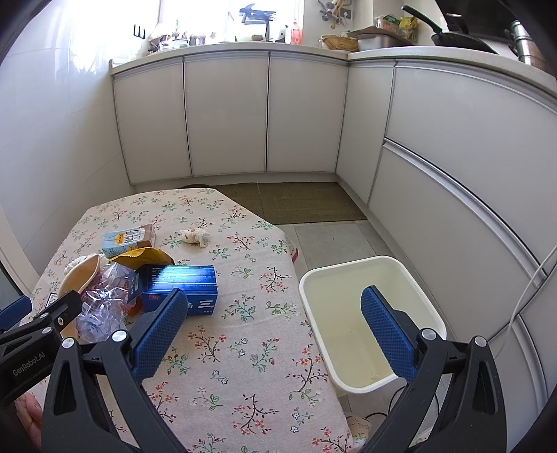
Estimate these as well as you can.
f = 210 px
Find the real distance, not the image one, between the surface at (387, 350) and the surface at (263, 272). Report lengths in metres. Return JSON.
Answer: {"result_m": 0.295}
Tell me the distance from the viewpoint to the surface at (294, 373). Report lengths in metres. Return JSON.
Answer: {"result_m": 0.224}
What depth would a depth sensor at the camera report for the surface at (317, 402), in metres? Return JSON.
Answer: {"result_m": 0.190}
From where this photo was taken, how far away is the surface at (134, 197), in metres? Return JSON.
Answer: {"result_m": 0.523}
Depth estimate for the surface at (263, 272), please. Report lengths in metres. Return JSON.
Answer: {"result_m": 0.360}
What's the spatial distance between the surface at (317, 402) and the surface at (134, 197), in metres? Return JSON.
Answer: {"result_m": 0.640}
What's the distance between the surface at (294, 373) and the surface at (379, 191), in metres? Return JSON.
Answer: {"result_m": 0.759}
